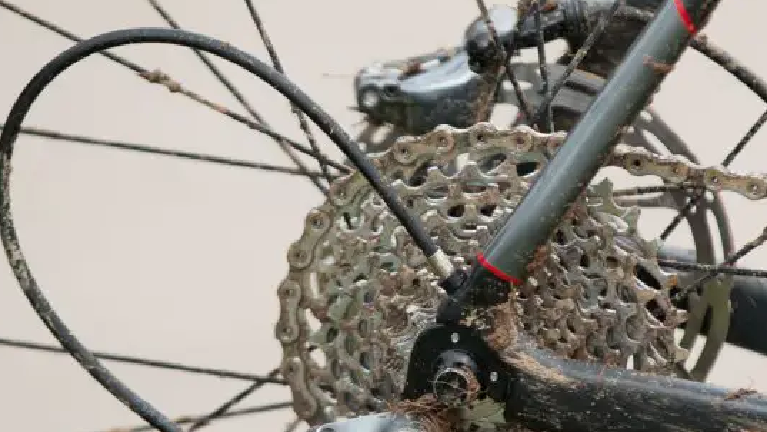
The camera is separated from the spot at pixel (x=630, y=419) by 30.6 inches.
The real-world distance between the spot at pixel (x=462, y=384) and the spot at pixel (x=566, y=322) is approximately 1.9 inches.
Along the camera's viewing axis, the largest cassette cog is 32.2 inches out.
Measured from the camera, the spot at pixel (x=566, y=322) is 31.9 inches away.
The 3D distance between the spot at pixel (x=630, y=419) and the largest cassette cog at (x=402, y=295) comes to 3.5 inches.
